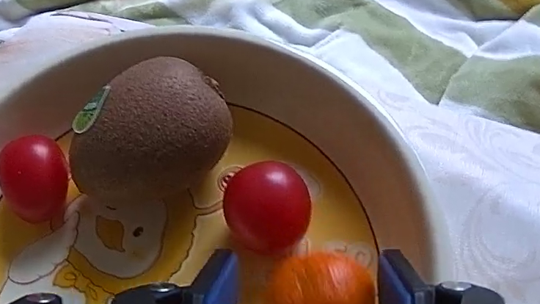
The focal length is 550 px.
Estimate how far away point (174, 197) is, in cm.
20.2
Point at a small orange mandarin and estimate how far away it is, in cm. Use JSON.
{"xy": [318, 299], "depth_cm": 14.7}
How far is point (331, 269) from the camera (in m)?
0.15
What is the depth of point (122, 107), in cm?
17.8
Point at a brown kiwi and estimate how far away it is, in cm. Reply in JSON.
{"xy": [159, 130], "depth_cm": 17.7}
